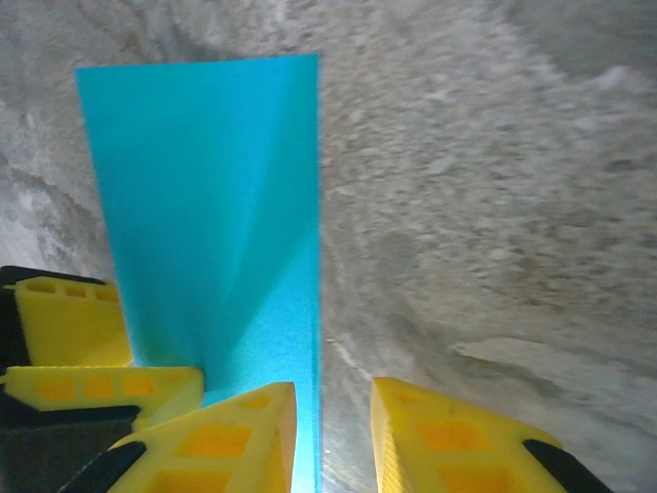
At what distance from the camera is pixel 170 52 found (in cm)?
13.0

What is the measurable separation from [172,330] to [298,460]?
69mm

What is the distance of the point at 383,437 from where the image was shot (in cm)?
7.6

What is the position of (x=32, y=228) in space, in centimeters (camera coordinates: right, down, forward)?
(-23.0, -1.4, 30.7)

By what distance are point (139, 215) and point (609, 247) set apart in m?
0.15

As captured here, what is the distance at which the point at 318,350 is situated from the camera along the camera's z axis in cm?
11.8

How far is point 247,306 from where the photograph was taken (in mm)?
131

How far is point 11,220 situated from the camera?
0.35 meters

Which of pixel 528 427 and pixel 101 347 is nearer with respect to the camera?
pixel 528 427

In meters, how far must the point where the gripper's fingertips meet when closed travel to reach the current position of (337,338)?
0.02

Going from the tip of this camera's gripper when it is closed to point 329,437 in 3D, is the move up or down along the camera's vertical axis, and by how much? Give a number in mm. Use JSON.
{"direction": "down", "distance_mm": 24}

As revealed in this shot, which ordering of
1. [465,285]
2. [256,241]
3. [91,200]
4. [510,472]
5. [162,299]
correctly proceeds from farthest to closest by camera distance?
[91,200]
[162,299]
[256,241]
[465,285]
[510,472]

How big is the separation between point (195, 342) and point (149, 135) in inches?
3.05

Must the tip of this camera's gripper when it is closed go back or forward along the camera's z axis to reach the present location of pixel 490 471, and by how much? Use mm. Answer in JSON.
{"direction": "back", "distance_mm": 35}

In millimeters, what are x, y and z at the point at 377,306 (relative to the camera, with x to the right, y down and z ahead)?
(12, 15, 100)

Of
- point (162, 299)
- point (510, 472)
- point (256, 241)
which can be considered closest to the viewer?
point (510, 472)

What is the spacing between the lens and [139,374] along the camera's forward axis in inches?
5.34

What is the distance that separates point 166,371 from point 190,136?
83mm

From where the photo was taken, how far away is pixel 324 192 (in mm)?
101

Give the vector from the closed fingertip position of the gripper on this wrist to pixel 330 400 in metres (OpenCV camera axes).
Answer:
(-0.001, 0.011, 0.027)

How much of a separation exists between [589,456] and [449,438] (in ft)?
0.09

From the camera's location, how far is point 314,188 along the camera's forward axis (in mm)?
103

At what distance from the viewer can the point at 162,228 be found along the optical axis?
14.6 centimetres

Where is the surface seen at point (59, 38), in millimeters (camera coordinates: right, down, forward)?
(-127, -97, 186)

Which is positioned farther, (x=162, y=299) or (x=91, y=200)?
(x=91, y=200)

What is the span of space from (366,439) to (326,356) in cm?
2.6

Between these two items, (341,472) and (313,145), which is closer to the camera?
(313,145)
